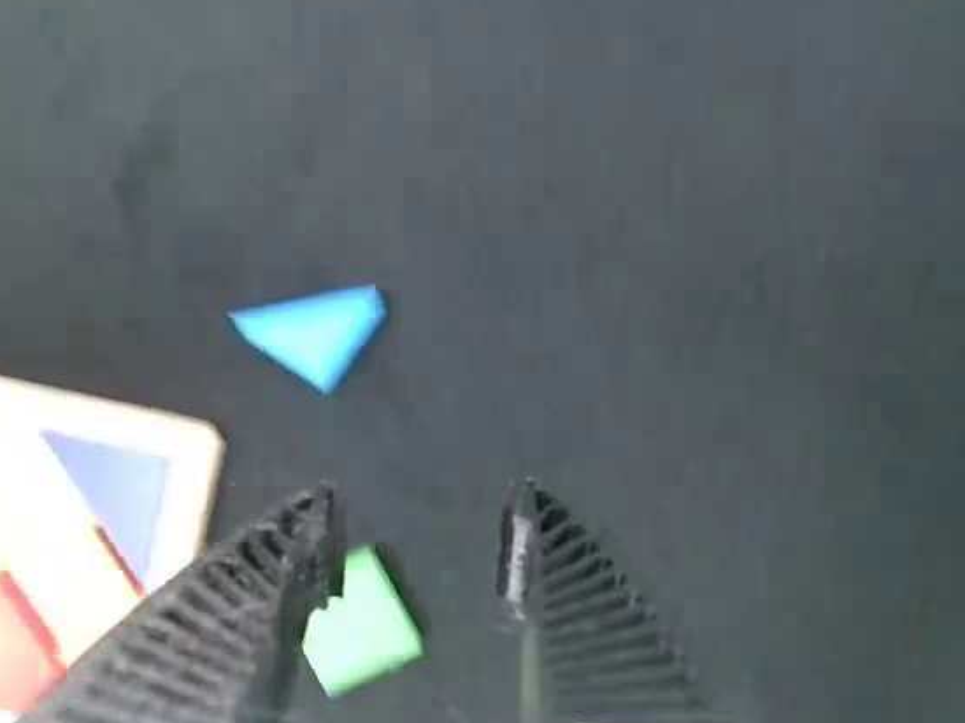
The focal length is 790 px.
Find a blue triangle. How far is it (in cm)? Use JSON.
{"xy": [313, 329], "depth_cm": 25.2}
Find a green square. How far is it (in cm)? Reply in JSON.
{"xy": [364, 632], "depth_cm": 26.1}
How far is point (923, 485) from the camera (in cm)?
26.4
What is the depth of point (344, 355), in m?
0.255
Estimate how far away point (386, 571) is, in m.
0.267
